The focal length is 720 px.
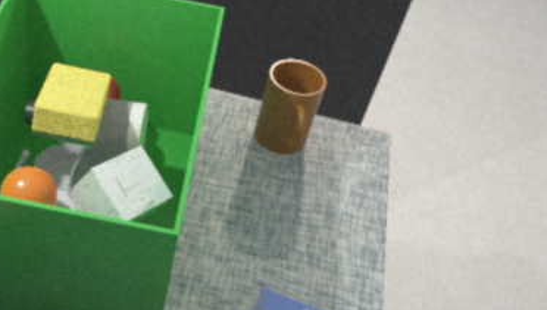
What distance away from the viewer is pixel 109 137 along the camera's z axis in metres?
0.842

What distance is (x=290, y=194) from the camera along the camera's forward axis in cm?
101.1

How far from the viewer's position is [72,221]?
2.056ft

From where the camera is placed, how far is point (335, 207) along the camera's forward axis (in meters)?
1.012

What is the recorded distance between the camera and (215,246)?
0.915 meters

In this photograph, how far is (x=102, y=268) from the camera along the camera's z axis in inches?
26.40

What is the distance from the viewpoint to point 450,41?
8.465 feet

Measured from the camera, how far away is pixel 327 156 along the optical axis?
1085 mm

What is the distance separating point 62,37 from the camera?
3.099 feet
